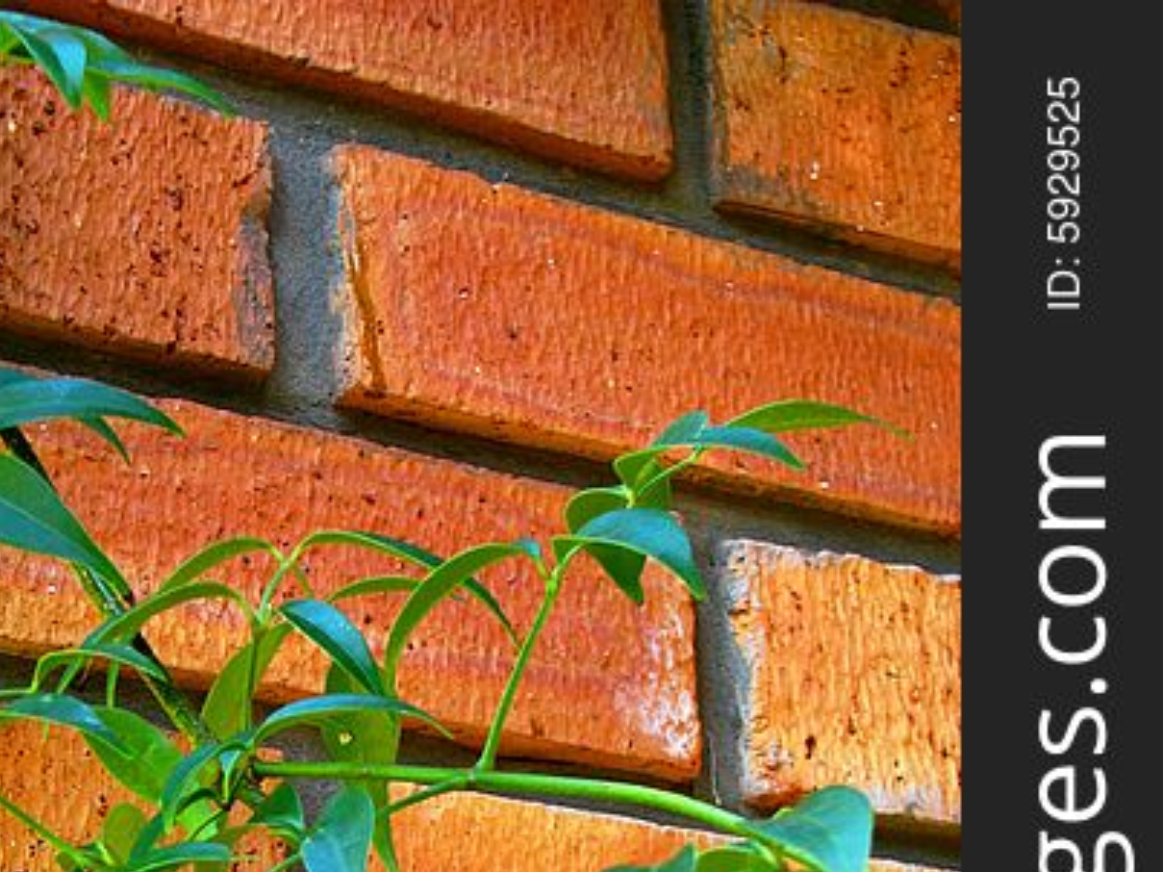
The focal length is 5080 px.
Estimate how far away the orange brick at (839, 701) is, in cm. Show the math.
Edge pixels: (771, 543), (771, 808)
Real size ≈ 7.1 cm
Apparent size = 808 - 543 = 265 px
Distance from the camera = focal length × real size / apparent size = 5080 × 7.1 / 265 = 136.1 cm
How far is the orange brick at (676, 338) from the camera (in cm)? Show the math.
Edge pixels: (340, 276), (961, 432)
Real size ≈ 17.1 cm
Apparent size = √((961 - 340)² + (432 - 276)²) = 640 px
Distance from the camera = focal length × real size / apparent size = 5080 × 17.1 / 640 = 135.7 cm
